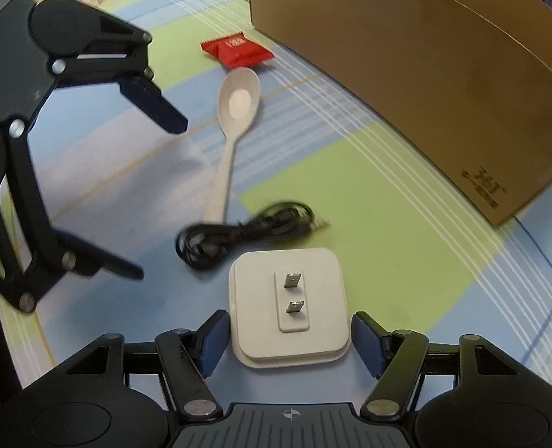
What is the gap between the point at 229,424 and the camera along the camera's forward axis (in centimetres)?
5.1

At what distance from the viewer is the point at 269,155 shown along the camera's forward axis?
226 millimetres

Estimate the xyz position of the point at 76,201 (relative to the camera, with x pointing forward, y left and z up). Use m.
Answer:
(0.210, 0.157, 0.019)

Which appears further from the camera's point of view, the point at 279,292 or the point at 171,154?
the point at 171,154

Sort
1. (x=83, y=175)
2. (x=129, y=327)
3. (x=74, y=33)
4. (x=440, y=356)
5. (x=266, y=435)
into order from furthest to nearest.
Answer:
(x=83, y=175) > (x=129, y=327) > (x=74, y=33) > (x=440, y=356) > (x=266, y=435)

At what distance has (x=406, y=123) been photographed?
22.2 centimetres

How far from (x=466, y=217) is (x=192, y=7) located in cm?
41.8

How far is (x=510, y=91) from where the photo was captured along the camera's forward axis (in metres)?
0.13

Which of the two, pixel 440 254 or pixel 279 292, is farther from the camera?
pixel 440 254

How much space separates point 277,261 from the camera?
0.14 metres

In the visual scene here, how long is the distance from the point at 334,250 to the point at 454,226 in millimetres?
94

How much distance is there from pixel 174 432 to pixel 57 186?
247 mm

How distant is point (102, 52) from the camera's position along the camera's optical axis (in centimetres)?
12.1

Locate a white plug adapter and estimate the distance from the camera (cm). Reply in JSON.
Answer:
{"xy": [289, 309], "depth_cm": 13.1}

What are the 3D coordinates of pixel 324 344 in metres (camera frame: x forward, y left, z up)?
(0.125, -0.020, -0.051)

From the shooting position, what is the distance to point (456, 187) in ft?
0.71

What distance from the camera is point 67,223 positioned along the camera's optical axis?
202 mm

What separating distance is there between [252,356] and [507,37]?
205 mm
